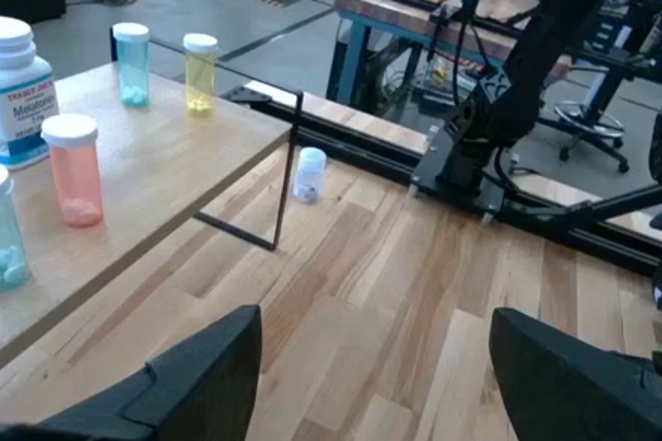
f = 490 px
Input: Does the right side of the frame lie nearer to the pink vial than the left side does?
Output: no
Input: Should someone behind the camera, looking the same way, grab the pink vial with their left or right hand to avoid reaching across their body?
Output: left
